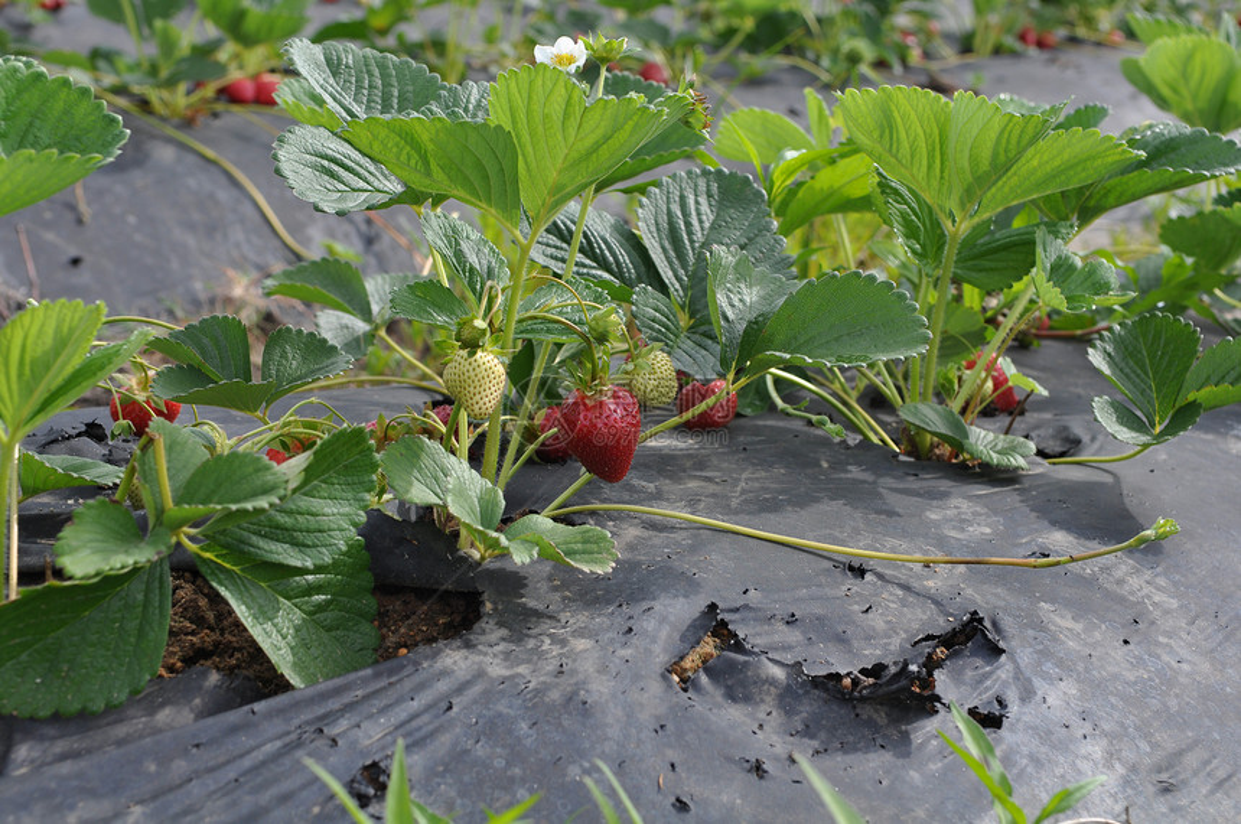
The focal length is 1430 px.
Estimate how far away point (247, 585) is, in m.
0.478
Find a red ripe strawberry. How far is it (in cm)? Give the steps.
Position in the image: (602, 430)
Opposite edges: (593, 394), (615, 482)
Size in the image = √((615 - 593)² + (482 - 394)²) = 91 px
Actual size ≈ 3.4 cm
Distance from the camera = focal length × actual size / size in the image = 1430 × 3.4 / 91 = 53.4 cm
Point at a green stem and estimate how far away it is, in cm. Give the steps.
Position in the image: (876, 556)
Opposite edges: (543, 513), (1179, 530)
Size in the image = √((1179 - 543)² + (530 - 513)²) = 636 px
Actual size ≈ 25.2 cm
Distance from the camera = focal length × actual size / size in the image = 1430 × 25.2 / 636 = 56.7 cm
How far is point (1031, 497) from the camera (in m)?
0.640
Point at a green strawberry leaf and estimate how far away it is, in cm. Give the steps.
Position in the image: (973, 150)
Opposite edges: (846, 127), (1129, 162)
Size in the image = √((1129 - 846)² + (162 - 127)²) = 285 px
Actual size ≈ 11.7 cm
Distance from the camera = focal length × actual size / size in the image = 1430 × 11.7 / 285 = 58.7 cm
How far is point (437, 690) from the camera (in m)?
0.477
